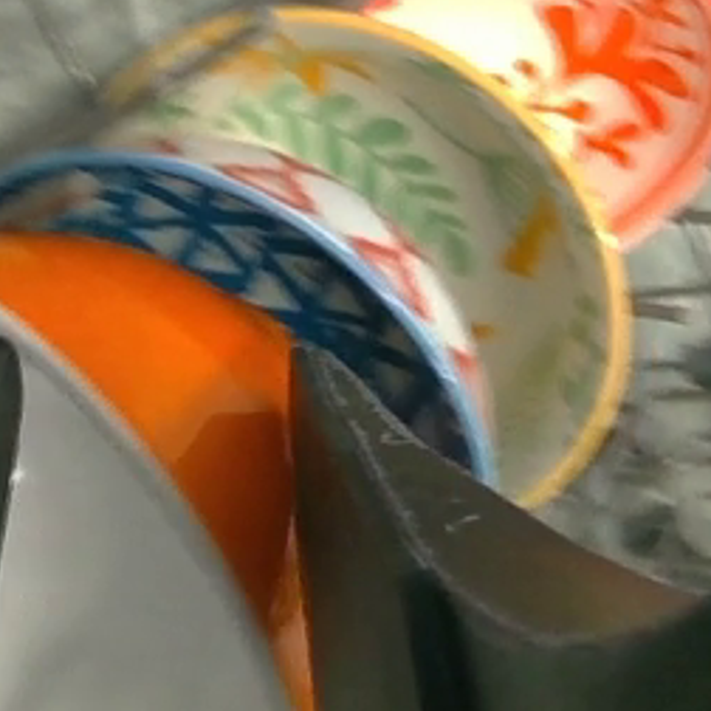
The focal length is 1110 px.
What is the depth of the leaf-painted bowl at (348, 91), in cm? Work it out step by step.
Physical size ≈ 10.3 cm
Edge pixels: (245, 47), (619, 399)
Size in the image = √((619 - 245)² + (399 - 47)²) = 514 px
Distance = focal length · physical size / size in the image = 1110 · 10.3 / 514 = 22.2 cm
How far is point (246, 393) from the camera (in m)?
0.15
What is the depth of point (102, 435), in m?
0.14
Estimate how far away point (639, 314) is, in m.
0.46
